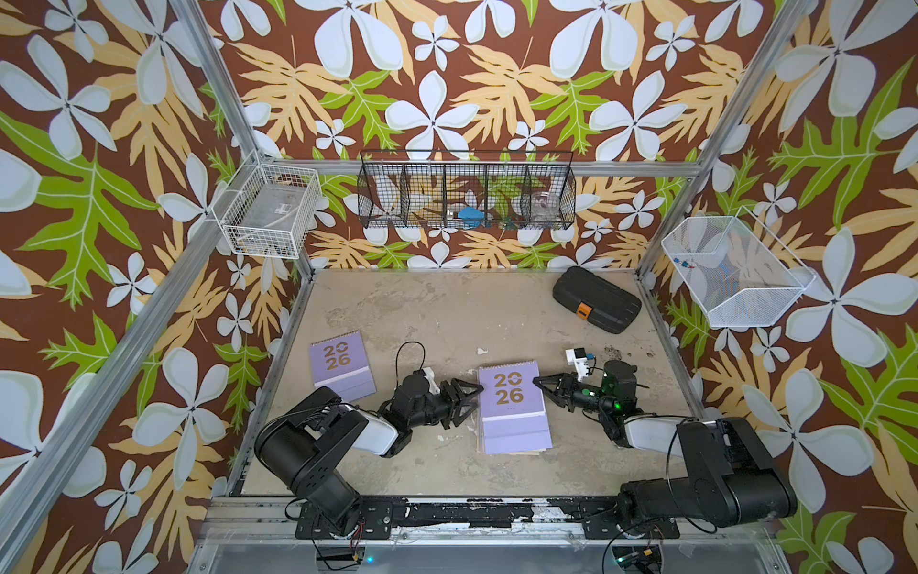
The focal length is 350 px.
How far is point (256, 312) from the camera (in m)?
0.97
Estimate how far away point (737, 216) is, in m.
0.84
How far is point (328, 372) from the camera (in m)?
0.98
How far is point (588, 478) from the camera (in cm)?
81.9
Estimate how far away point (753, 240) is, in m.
0.79
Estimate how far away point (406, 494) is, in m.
0.80
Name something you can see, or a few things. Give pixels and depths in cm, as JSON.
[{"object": "black base rail", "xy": [599, 517], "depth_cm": 75.6}, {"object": "black wire basket back", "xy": [405, 189], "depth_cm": 98.8}, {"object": "blue object in basket", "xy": [472, 218], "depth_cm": 95.6}, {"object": "black tool case orange latch", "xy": [608, 306], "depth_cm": 106.1}]
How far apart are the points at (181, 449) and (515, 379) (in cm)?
72.5
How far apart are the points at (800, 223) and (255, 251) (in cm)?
114.5
